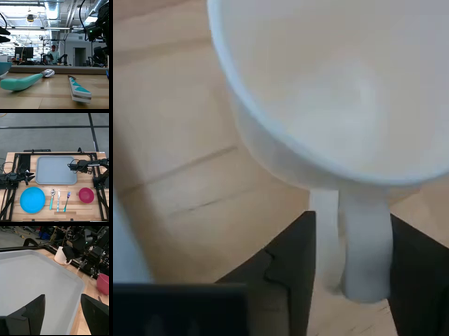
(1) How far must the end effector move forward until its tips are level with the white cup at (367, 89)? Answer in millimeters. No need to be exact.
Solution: About 46 millimetres
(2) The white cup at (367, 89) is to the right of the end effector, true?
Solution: Yes
